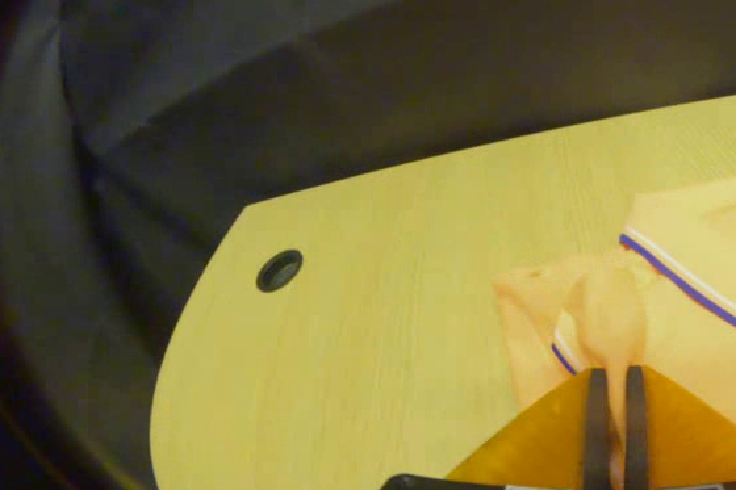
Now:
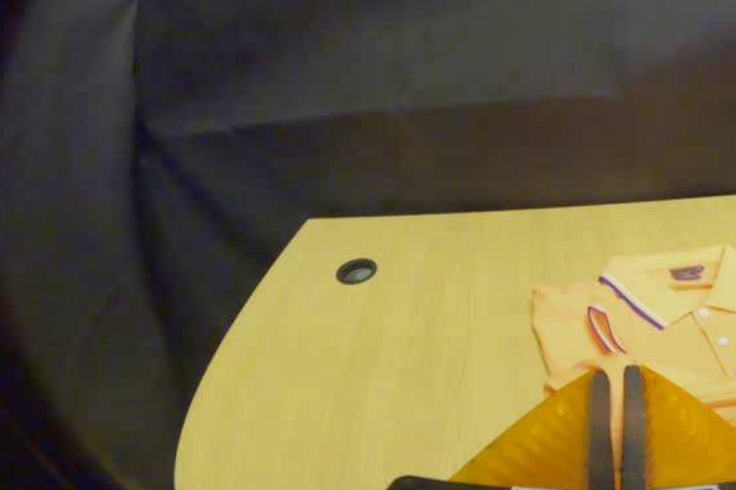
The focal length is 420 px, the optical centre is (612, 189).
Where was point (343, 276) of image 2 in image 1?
[266, 280]
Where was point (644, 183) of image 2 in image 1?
[676, 79]
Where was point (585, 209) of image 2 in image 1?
[595, 128]
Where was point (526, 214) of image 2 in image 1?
[508, 148]
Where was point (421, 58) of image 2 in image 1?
out of view
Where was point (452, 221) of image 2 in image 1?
[405, 175]
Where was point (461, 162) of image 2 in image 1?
[403, 88]
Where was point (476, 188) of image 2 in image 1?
[432, 122]
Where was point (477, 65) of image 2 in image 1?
out of view
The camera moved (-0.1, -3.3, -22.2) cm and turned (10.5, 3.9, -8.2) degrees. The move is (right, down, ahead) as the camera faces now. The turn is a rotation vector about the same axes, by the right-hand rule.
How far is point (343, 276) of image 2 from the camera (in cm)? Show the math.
Same point in image 1: (266, 280)
Lens distortion: too large to triangulate
Depth by eye: about 46.3 cm
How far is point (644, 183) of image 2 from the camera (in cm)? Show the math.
Same point in image 1: (676, 79)
Lens distortion: too large to triangulate
Depth by eye: about 68.3 cm
